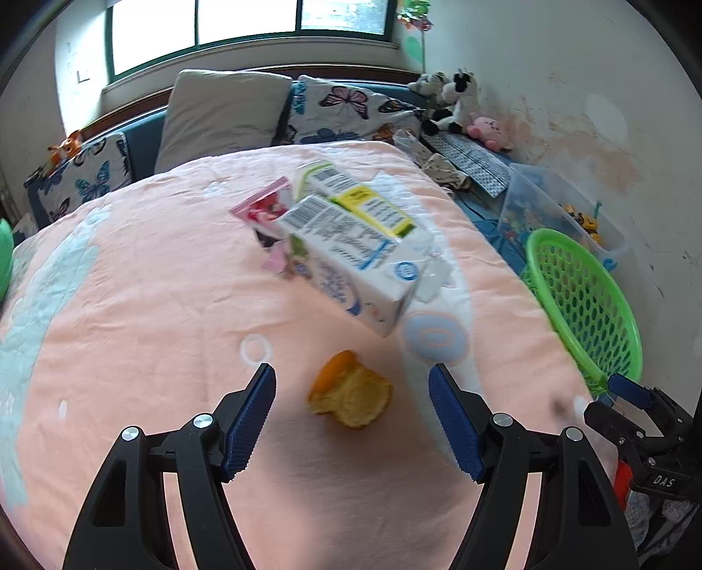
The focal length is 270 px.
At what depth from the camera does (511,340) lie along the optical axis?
0.706 ft

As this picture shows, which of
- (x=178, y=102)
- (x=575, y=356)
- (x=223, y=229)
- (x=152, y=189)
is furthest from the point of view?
(x=178, y=102)

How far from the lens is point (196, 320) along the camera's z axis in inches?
8.05

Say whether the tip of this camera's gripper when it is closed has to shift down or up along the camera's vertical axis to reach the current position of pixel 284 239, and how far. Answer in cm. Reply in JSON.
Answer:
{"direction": "up", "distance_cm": 7.9}

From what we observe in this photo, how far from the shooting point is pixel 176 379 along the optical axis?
0.559ft

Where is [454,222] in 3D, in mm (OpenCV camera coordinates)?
(134, -98, 318)

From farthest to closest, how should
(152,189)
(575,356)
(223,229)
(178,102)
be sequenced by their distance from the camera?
(178,102), (152,189), (223,229), (575,356)

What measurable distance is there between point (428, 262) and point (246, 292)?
154 millimetres

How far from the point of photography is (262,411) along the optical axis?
0.323 feet

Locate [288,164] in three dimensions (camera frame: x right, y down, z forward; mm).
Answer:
(-99, -216, 389)

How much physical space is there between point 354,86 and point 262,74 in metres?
0.394

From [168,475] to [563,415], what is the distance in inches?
12.57

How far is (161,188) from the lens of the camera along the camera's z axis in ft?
1.132

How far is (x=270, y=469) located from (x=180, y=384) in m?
0.094

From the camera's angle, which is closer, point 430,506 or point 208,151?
point 430,506

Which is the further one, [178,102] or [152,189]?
[178,102]

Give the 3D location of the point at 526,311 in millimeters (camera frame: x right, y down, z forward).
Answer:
(180, 13, 235)

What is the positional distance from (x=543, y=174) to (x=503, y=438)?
3.653 ft

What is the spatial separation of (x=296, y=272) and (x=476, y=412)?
18.9 centimetres

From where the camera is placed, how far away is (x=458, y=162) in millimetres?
973

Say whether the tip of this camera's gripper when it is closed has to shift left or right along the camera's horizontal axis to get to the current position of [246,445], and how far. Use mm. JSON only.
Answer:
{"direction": "left", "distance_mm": 35}

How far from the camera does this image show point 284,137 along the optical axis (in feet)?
3.133

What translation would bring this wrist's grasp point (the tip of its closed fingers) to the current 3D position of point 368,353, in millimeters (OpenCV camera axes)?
(14, 7, 72)

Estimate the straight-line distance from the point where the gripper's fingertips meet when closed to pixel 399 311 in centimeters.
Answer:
6.8

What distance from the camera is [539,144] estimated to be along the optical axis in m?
0.763

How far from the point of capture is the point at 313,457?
15.1 centimetres

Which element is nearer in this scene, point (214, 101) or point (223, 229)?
point (223, 229)
